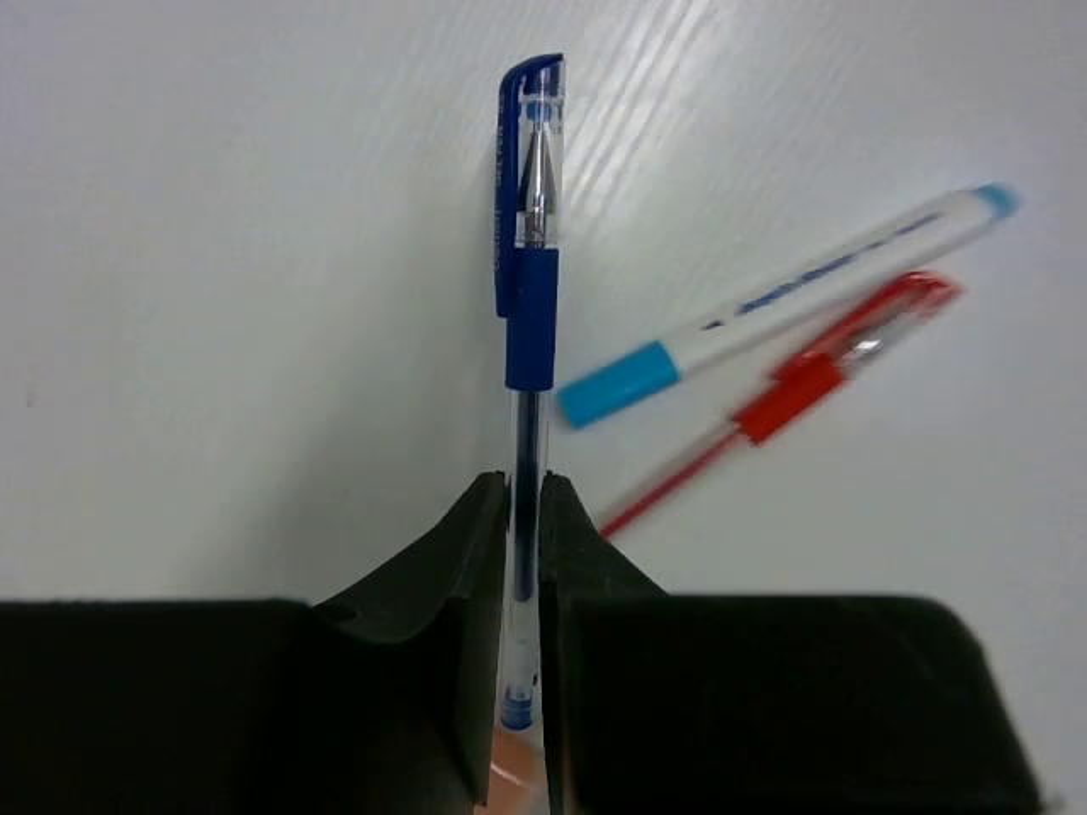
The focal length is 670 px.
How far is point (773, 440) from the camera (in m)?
0.18
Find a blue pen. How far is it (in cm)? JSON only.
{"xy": [530, 94], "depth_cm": 12.3}
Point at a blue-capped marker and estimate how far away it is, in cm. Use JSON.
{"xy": [929, 230], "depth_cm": 17.0}
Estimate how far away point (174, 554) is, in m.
0.18
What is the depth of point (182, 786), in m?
0.03
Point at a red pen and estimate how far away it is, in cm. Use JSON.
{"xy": [914, 296], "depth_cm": 17.4}
